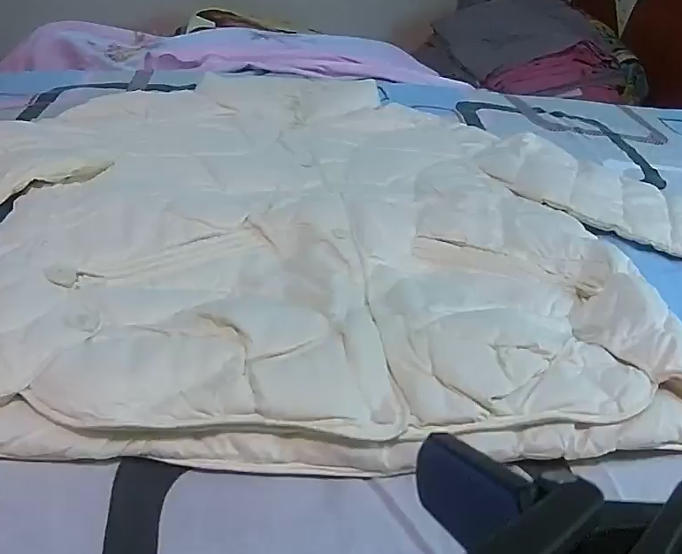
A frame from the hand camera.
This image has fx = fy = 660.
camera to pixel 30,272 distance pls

about 41.3 cm

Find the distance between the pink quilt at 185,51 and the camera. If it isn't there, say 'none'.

about 106.2 cm

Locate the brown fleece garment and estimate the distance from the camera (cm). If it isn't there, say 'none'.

none

